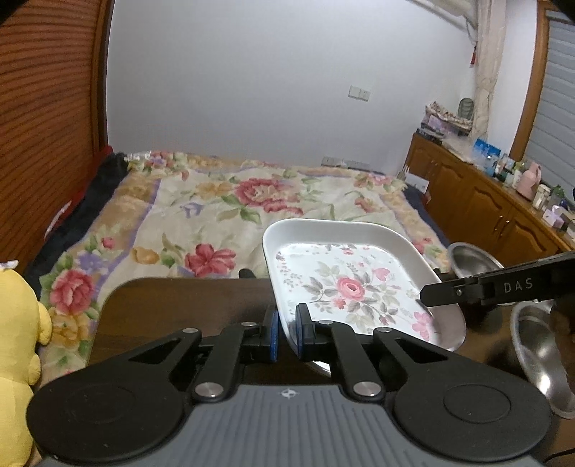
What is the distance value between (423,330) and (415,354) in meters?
0.129

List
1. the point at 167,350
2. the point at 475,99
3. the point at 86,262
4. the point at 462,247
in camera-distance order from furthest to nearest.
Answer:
the point at 475,99 → the point at 86,262 → the point at 462,247 → the point at 167,350

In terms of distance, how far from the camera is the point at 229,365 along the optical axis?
0.235 feet

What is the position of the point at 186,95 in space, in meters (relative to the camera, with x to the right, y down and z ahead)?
(-0.738, -1.088, 1.563)

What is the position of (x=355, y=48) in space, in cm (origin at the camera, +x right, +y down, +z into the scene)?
(47.7, -147.4, 151.8)

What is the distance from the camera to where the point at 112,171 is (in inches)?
32.28

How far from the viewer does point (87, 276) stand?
49.2cm

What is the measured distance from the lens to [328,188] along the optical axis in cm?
118.6

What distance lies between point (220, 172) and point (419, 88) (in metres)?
1.805

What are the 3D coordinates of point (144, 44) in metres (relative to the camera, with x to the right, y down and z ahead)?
(-1.019, -1.424, 1.227)

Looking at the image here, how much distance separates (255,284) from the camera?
0.288m

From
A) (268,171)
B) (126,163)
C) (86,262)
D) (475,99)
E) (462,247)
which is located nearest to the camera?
(462,247)

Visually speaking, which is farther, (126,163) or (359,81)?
(359,81)

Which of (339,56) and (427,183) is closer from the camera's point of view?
(339,56)

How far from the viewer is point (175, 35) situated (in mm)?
1253

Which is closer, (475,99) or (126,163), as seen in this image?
(126,163)

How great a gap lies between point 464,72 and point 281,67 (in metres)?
1.659

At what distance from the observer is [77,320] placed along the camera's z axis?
16.19 inches

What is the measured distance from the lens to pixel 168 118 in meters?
1.641

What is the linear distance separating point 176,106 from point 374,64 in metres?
1.507

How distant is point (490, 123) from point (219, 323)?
2.371 meters

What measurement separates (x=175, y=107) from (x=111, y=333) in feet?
6.230

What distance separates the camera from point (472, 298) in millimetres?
182
